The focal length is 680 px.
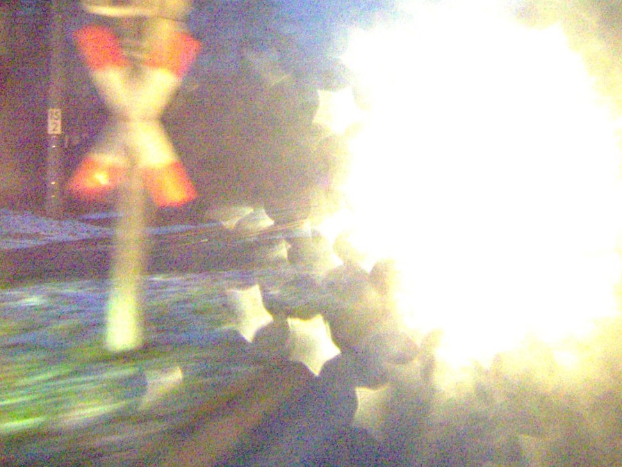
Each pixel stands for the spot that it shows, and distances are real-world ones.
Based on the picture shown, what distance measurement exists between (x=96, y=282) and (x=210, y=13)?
3835mm

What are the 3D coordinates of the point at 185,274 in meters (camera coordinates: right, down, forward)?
(-1.59, 0.49, 8.48)

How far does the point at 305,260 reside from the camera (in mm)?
10372

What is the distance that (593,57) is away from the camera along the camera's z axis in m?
36.2

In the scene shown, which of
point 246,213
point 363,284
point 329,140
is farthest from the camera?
point 329,140

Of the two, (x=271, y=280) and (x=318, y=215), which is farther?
(x=318, y=215)

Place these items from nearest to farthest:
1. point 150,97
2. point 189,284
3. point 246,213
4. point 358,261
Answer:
point 150,97, point 189,284, point 358,261, point 246,213

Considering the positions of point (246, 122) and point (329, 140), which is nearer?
point (246, 122)

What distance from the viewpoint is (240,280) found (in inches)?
325

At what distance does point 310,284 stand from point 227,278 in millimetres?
977

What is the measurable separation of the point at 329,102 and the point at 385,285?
3536 centimetres

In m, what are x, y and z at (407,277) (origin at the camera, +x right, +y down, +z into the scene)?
(1.34, 0.59, 10.08)

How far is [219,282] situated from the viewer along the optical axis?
25.7ft

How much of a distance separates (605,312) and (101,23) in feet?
22.7

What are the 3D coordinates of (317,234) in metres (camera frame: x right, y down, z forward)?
(0.13, 0.03, 17.82)

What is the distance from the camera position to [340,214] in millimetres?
22810

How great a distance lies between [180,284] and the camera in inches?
307

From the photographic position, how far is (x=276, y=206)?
30060mm

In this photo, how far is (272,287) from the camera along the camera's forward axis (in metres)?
7.89

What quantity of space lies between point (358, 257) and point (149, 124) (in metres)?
6.59

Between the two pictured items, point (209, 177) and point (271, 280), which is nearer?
point (209, 177)

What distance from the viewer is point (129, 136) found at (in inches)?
189

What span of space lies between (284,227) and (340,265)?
9361 millimetres
